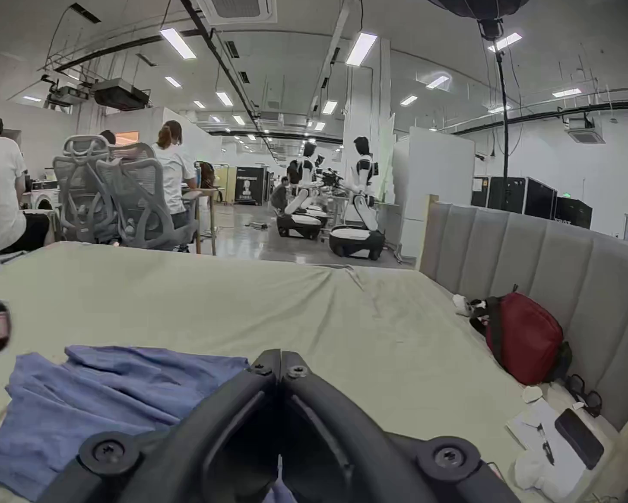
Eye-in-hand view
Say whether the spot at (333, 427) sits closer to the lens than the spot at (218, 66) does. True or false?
True
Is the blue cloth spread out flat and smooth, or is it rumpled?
The blue cloth is rumpled, with plenty of creases and folds.
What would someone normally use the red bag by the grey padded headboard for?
It is normally used for carrying personal belongings.
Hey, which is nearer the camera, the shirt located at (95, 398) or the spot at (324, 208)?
Depth-wise, of the shirt located at (95, 398) and the spot at (324, 208), the nearer is the shirt located at (95, 398).
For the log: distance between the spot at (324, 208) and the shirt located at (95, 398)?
Measured point to point, the spot at (324, 208) and the shirt located at (95, 398) are 4.17 m apart.
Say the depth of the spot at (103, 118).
The distance from the camera to the spot at (103, 118) is 4.82 m.
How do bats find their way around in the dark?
Many bats make high-pitched calls and listen for the echoes that bounce back.
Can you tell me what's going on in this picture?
A black gripper hovers over a bed with a pale sheet, a blue cloth and a red bag, while people sit on office chairs and white-and-black robots stand in a large, brightly lit room behind it.
